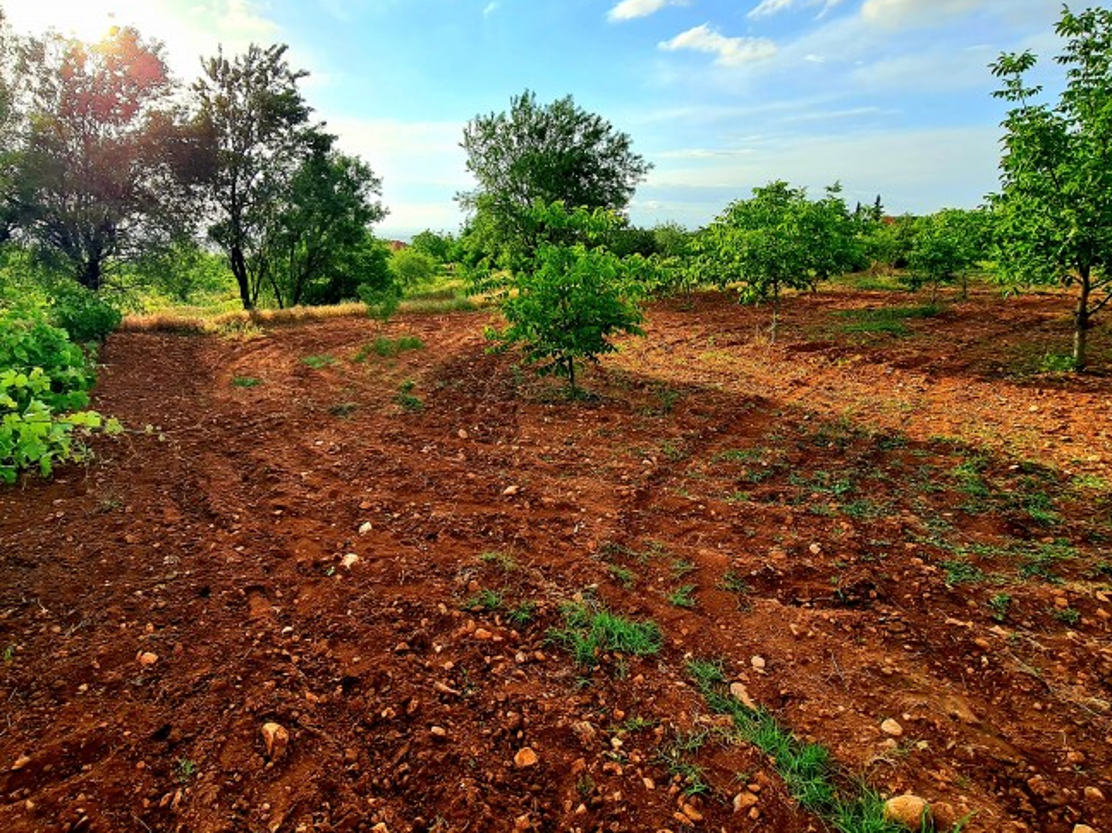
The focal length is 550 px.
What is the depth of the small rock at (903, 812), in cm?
229.1
